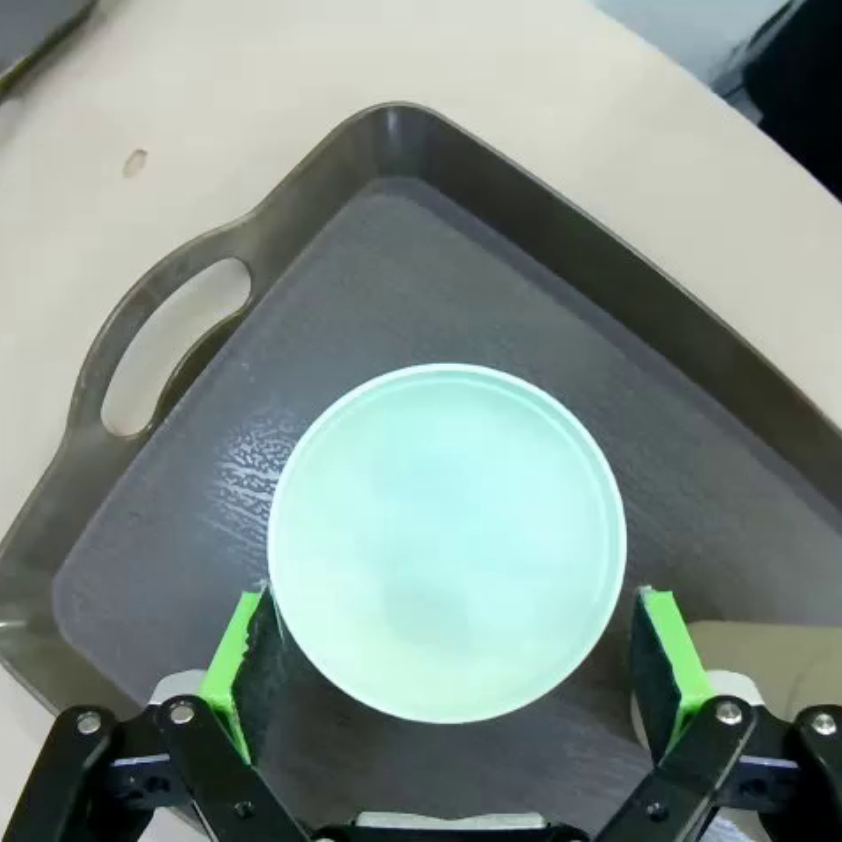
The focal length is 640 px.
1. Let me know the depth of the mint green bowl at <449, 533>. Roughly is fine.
20 centimeters
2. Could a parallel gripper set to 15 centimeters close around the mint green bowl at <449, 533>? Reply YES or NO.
YES
